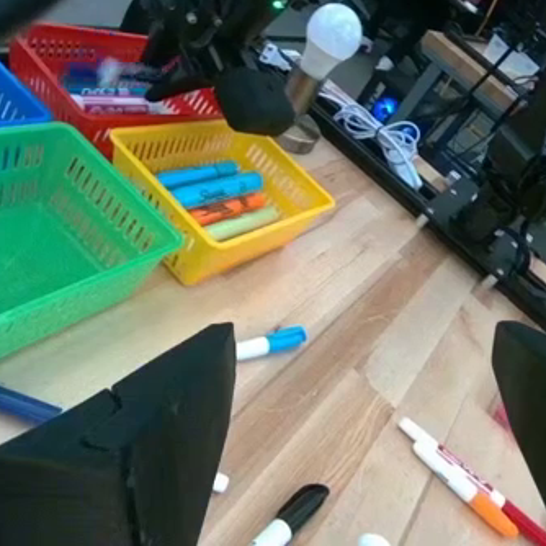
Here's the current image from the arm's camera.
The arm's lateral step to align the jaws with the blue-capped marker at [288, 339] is 3 cm to the left.
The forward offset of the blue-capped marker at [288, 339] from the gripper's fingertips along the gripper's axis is 23 cm.
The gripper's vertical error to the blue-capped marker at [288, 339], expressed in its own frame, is 12 cm down.
